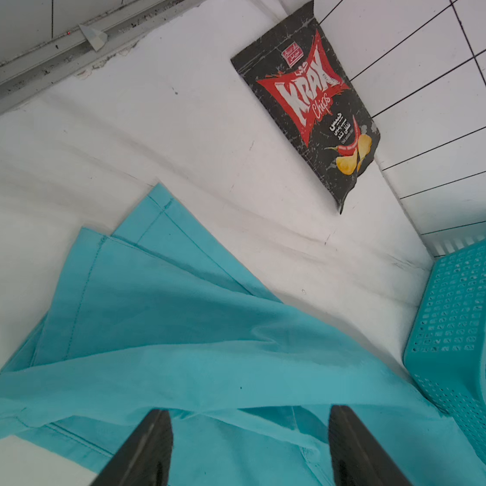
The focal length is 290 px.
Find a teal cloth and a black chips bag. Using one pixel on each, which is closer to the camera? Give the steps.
Teal cloth: at (163, 308), depth ~ 23.2 cm
Black chips bag: at (290, 68), depth ~ 33.9 cm
Comparison: 23.2 < 33.9
Answer: teal cloth
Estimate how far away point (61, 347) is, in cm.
19.2
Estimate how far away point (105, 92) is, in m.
0.231
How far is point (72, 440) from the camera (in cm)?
18.9
